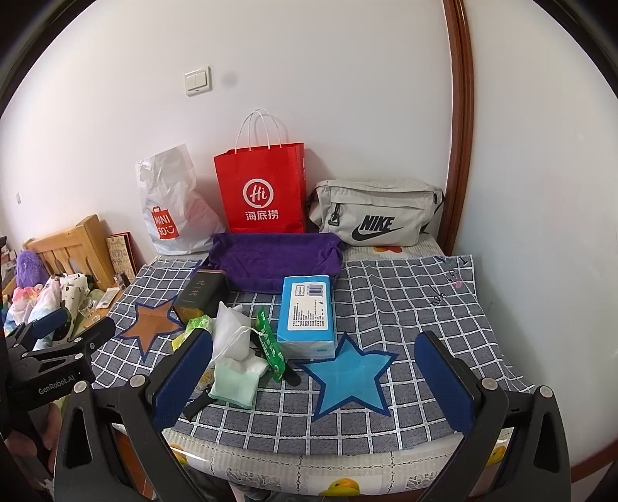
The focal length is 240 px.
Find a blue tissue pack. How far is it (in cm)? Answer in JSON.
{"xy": [305, 331], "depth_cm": 35.8}
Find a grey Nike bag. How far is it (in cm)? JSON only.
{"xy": [367, 213], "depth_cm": 60.6}
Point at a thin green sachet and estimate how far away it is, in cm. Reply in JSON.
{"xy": [273, 354], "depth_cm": 34.7}
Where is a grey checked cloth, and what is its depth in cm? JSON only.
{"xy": [385, 302], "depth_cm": 46.9}
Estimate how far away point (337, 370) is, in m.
0.35
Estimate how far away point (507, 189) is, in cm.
42.6
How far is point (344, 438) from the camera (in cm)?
25.9
